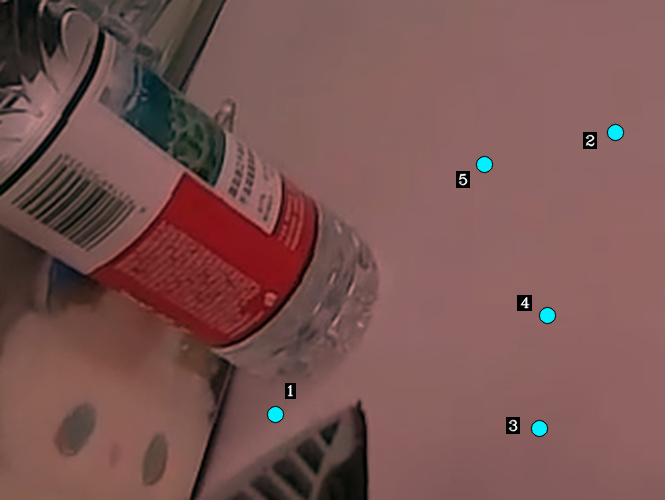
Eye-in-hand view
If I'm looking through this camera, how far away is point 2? ~25.0 centimetres.
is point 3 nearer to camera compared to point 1 Yes.
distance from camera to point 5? ~27.9 centimetres.
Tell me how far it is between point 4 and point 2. ~5.6 centimetres.
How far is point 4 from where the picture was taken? ~23.8 centimetres.
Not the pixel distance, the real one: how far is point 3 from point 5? ~9.0 centimetres.
